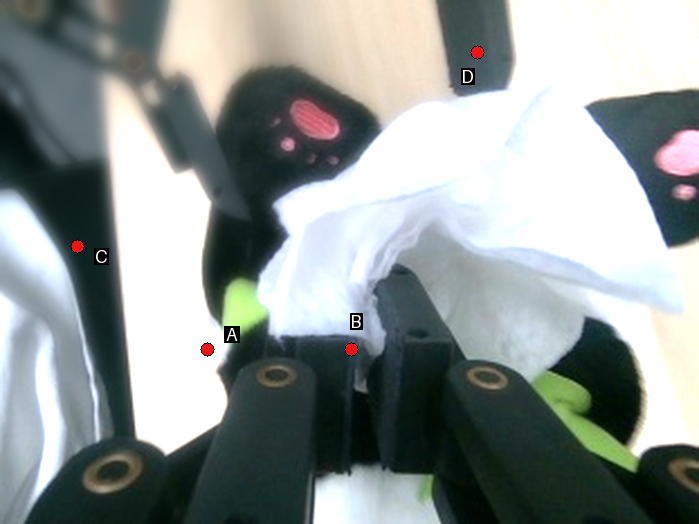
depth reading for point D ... 6.0 inches
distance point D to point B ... 4.5 inches
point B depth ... 3.2 inches
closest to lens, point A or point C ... point A
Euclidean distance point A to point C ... 6.1 inches
